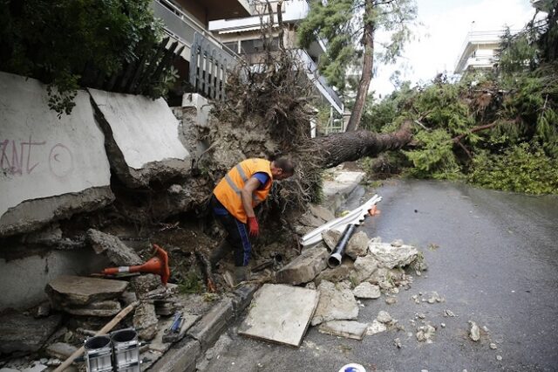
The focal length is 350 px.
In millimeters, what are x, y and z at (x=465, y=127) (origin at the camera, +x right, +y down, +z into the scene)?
(6205, -1933, 11633)

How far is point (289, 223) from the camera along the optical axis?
5.47m

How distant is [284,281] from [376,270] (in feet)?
3.62

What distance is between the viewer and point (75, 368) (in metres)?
2.23

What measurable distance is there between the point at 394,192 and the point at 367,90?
5.03m

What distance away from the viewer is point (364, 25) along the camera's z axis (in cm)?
1300

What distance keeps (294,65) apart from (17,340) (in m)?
4.56

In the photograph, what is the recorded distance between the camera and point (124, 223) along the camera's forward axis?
374 cm

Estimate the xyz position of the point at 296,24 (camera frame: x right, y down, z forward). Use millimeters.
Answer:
(763, -7221, 15664)

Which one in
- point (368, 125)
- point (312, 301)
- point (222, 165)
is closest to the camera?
point (312, 301)

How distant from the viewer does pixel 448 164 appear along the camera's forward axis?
11.6 metres

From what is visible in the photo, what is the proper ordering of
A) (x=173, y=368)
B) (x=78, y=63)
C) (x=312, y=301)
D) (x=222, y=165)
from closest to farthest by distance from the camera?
(x=173, y=368) → (x=78, y=63) → (x=312, y=301) → (x=222, y=165)

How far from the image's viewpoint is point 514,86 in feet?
36.4

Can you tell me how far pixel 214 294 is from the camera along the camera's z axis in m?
3.37

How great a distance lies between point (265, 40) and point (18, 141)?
3.59 m

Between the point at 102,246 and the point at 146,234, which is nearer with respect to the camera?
the point at 102,246

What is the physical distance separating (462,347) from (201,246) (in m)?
2.95

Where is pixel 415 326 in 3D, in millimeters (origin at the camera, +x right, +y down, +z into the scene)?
(1233, 1265, 3154)

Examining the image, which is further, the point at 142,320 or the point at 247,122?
the point at 247,122

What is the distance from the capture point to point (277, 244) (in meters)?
5.14

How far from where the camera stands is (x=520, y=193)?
29.6 feet

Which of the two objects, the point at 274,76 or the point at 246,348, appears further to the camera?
the point at 274,76

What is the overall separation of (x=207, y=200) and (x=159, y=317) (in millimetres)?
1833
